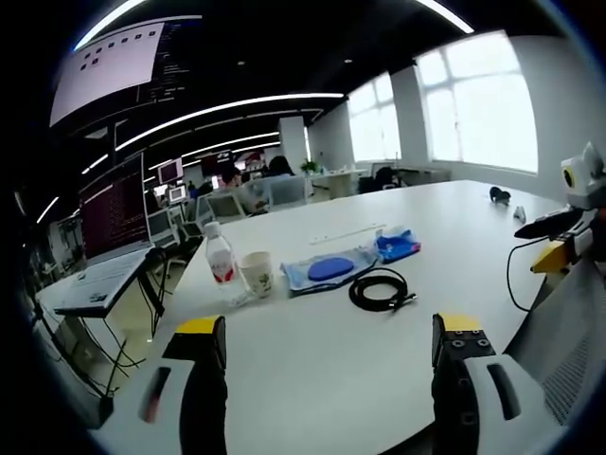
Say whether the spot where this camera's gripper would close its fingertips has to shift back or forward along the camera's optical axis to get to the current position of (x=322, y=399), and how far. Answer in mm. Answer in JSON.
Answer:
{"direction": "forward", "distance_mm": 59}

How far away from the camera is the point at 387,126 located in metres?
3.314

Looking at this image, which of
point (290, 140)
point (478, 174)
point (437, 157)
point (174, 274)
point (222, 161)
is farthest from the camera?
point (290, 140)

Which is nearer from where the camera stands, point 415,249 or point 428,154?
point 415,249

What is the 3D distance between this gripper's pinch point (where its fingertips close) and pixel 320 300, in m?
0.266

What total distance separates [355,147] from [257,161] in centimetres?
307.2

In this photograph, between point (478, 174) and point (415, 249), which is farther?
point (478, 174)

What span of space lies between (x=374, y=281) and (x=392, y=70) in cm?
377.8

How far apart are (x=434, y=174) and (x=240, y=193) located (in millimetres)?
2441

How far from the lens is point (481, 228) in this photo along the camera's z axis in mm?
553

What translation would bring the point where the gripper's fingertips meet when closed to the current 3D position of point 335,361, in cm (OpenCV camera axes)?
(2.0, 12.7, 11.6)

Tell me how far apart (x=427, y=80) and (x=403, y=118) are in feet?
2.754

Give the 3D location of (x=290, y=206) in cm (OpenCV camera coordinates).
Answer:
(-36.7, -31.4, 223.1)

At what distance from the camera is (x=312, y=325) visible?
314 millimetres

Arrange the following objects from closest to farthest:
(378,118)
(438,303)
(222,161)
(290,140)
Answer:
(438,303) → (222,161) → (378,118) → (290,140)

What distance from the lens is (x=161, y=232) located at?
1946 mm

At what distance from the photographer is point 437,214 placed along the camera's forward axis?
751 millimetres

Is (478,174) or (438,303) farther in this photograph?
(478,174)

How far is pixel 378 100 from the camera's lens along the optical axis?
10.674 feet

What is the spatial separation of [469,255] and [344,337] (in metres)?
0.396

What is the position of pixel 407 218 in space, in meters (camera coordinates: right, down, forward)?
(0.340, -0.063, 0.756)

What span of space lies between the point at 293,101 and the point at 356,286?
5479mm

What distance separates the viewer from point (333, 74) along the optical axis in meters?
3.123

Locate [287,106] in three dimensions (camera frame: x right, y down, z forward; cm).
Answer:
(-96.2, -344.7, 459.5)

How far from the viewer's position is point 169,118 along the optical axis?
2839 mm

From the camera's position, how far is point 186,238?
94.52 inches

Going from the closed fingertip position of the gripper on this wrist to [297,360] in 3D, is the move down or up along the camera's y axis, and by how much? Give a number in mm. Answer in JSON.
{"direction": "down", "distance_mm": 131}
